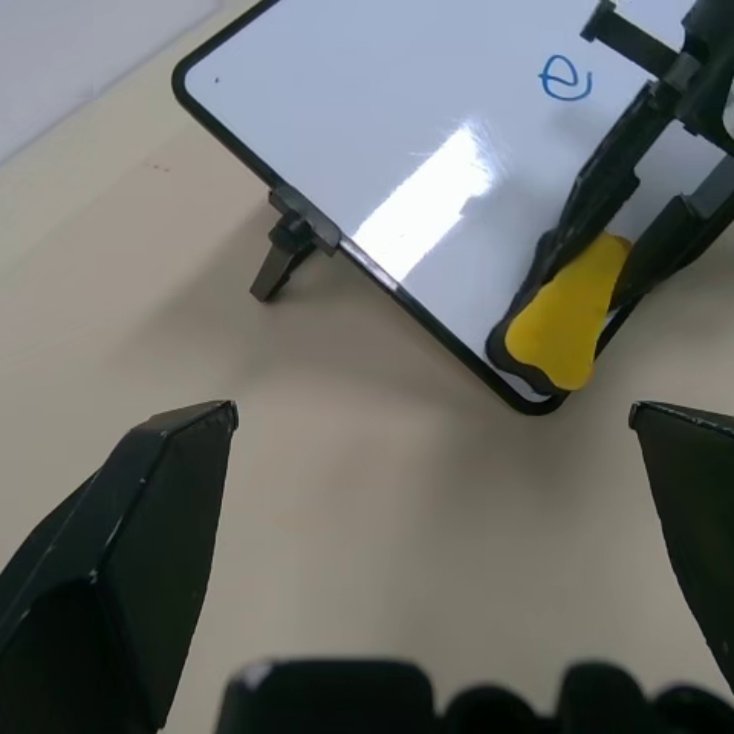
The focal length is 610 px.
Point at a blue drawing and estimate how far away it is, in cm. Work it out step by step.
Location: (551, 83)
Endpoints: (544, 68), (587, 95)
Apparent size = sqrt((587 - 544)^2 + (95 - 68)^2) = 51 px
Physical size ≈ 2.1 cm
Distance = focal length * physical size / apparent size = 610 * 2.1 / 51 = 25.1 cm
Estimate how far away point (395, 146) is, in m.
0.22
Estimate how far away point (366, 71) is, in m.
0.23
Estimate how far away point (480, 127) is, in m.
0.23
